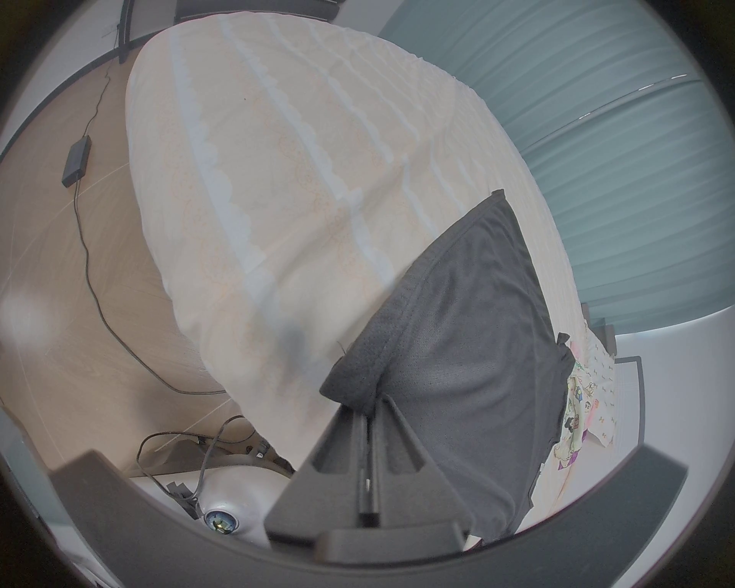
depth of the surface at x=536, y=236:
41 cm
distance between the surface at x=419, y=160 and the surface at x=417, y=417:
24 cm
the surface at x=419, y=160 depth estimate:
19 cm
more remote of the surface at x=335, y=114 and the surface at x=417, y=417:
the surface at x=335, y=114
lens-to-surface at x=463, y=311 distance:
16 cm
the surface at x=309, y=357 z distance from camera:
10 cm
est. distance the surface at x=463, y=311 to the surface at x=309, y=357:
13 cm
depth to the surface at x=374, y=217:
14 cm
